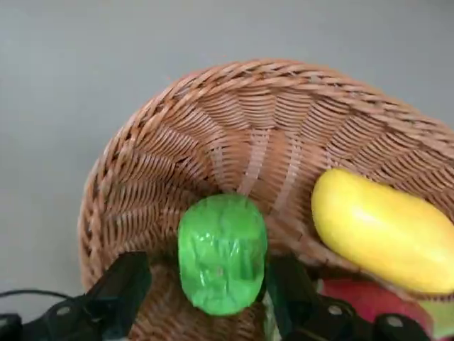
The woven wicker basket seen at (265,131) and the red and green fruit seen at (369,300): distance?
0.138 m.

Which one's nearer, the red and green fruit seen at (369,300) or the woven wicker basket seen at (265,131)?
The red and green fruit.

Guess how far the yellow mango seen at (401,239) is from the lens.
0.174 m.

